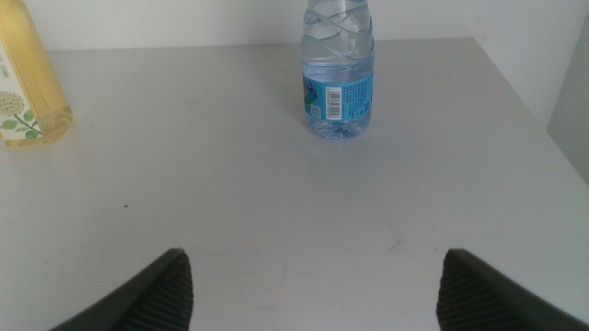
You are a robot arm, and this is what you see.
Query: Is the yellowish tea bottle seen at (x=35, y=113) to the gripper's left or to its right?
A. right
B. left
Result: B. left
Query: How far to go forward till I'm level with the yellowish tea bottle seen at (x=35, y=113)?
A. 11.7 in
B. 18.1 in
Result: A. 11.7 in
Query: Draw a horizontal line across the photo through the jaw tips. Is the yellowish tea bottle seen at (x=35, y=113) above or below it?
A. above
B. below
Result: A. above
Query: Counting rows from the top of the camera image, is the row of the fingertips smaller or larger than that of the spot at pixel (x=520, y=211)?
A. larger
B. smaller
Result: A. larger
